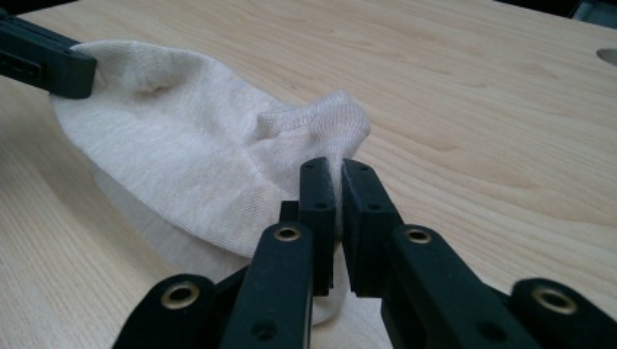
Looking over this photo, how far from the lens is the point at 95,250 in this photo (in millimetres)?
160

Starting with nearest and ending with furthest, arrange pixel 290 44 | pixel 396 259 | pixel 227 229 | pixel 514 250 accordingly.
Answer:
pixel 396 259
pixel 227 229
pixel 514 250
pixel 290 44

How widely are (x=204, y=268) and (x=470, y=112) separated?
225 millimetres

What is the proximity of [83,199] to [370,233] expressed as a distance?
0.592ft

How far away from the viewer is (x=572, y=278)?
0.15 metres

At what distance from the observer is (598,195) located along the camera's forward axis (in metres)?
0.19

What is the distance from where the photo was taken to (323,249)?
77 mm

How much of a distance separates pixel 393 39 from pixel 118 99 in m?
0.28

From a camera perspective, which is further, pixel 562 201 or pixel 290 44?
pixel 290 44

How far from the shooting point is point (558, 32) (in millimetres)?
362

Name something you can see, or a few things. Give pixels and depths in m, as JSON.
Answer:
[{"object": "cloth", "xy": [181, 167], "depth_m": 0.122}]

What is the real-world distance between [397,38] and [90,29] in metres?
0.34

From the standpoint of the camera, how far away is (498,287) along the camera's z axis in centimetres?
15.0

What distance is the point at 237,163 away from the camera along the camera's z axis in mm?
116

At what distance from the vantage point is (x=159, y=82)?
16.5cm

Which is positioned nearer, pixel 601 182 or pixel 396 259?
pixel 396 259

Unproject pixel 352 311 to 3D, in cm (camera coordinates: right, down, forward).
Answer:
(2.0, 6.2, 14.1)

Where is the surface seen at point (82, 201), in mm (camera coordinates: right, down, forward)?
(-131, 16, 182)
